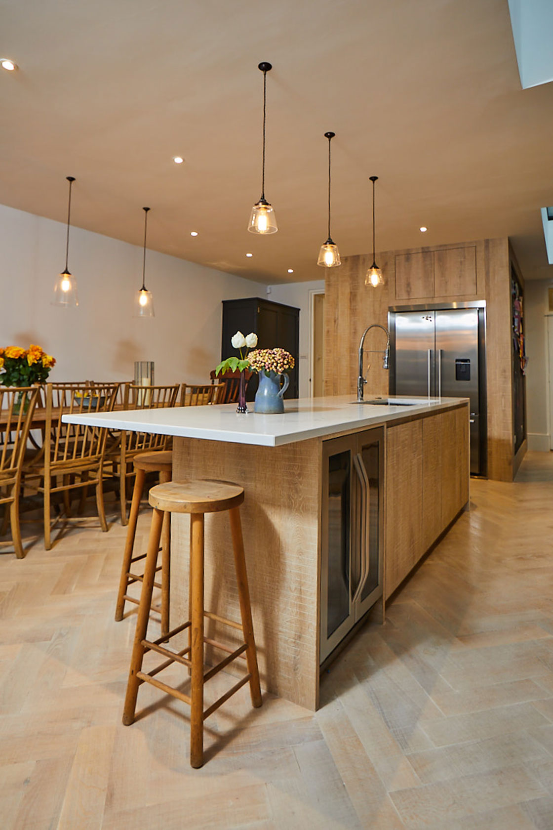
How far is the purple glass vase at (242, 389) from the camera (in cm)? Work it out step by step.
Endpoints: (243, 370), (242, 413)
Actual size ≈ 19.2 cm
Size in the image = √((243 − 242)² + (413 − 370)²) = 43 px
Focal length ≈ 480 px
Distance from the camera = focal length × actual size ÷ size in the image = 480 × 19.2 ÷ 43 = 214.3 cm
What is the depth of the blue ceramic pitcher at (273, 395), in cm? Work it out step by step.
Endpoints: (271, 372), (270, 414)
Actual size ≈ 17.5 cm
Size in the image = √((271 − 270)² + (414 − 372)²) = 42 px
Distance from the camera = focal length × actual size ÷ size in the image = 480 × 17.5 ÷ 42 = 200.0 cm
